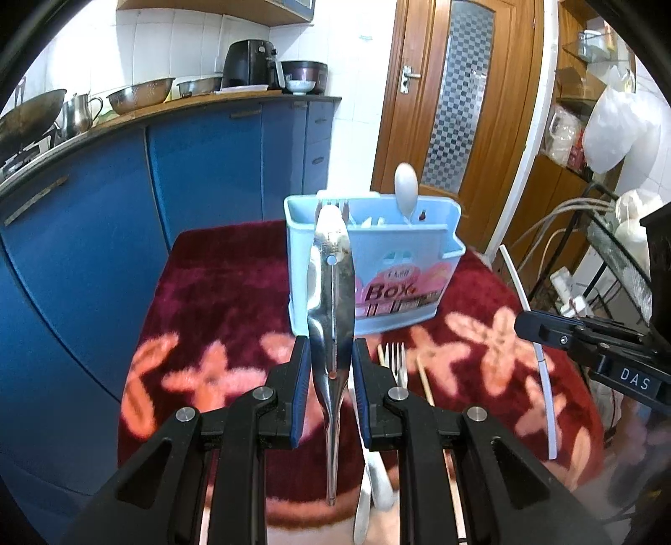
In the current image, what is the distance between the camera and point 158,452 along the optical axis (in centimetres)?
4.8

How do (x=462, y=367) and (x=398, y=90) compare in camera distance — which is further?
(x=398, y=90)

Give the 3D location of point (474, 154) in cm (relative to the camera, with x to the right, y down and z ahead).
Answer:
(82.6, -74.1, 123.2)

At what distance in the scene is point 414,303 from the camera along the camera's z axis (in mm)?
293

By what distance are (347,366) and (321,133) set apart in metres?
1.459

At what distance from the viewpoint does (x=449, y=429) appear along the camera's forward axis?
65 mm

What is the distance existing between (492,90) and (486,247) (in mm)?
1049

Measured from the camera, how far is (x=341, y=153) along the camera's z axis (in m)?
1.514

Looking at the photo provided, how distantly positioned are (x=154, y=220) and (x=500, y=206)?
173.4 cm

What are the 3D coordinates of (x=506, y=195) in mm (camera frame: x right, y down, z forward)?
(1069, -525, 1286)

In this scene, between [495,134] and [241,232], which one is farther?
[495,134]

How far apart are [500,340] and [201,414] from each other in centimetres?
35.7

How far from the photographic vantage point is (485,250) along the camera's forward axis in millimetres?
1559

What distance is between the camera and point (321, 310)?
0.119m

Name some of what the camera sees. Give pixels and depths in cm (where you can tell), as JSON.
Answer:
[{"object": "wooden door", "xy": [456, 92], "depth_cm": 104.8}, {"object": "wire rack", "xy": [620, 251]}, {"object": "white spoon", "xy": [405, 191], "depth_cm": 25.4}, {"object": "light blue utensil box", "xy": [379, 268], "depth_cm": 23.3}]

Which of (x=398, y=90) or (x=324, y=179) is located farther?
(x=324, y=179)

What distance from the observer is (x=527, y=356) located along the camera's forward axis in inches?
10.47

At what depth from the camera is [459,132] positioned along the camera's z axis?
47.10 inches
